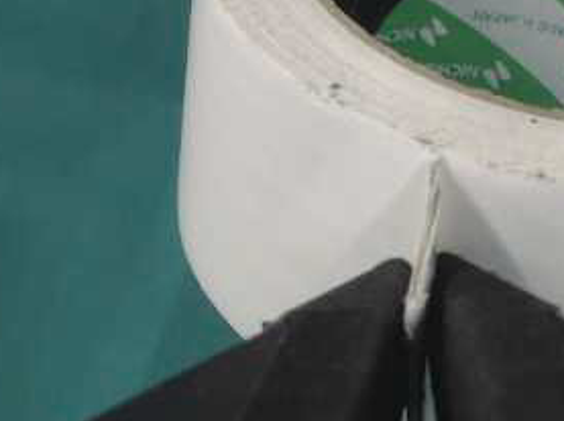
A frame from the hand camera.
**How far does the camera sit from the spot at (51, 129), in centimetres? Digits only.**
40.1

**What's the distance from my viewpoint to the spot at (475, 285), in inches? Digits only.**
5.3

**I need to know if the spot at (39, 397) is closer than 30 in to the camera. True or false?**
True.

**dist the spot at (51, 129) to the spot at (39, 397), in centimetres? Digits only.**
9.8

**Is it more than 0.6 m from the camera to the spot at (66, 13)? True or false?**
False.

